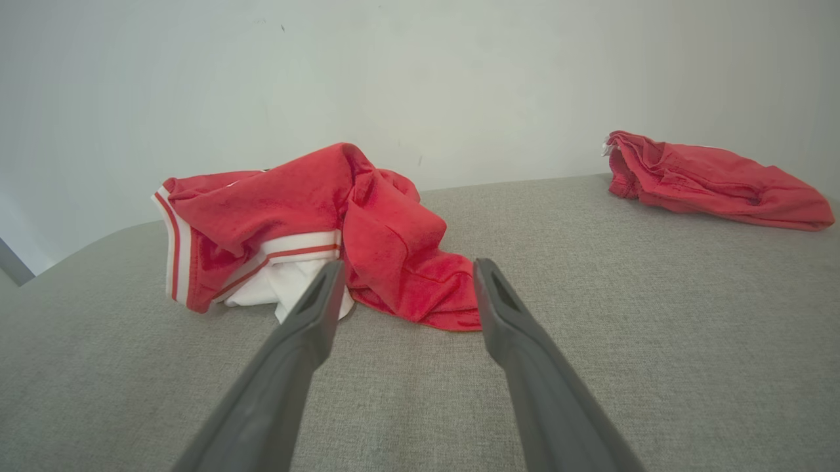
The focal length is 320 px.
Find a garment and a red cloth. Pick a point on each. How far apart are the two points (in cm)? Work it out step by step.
Garment: at (310, 212), depth ~ 21.6 cm
Red cloth: at (690, 179), depth ~ 27.3 cm
Offset across the image ~ 31.2 cm
Depth offset = 27.3 - 21.6 = 5.7 cm
Total distance = sqrt(offset across the image**2 + depth offset**2) = sqrt(31.2**2 + 5.7**2) = 31.7 cm
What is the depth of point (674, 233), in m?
0.264
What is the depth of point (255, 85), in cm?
55.3
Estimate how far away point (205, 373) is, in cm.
22.1
